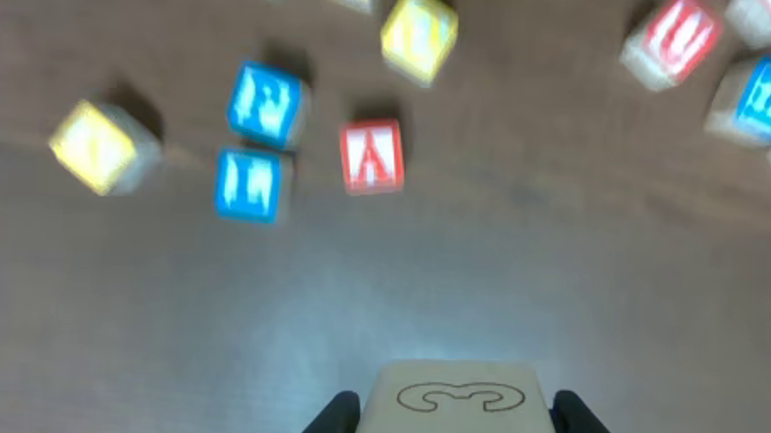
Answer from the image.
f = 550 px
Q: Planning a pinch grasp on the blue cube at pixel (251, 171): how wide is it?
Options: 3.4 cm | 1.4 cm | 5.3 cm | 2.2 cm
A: 3.4 cm
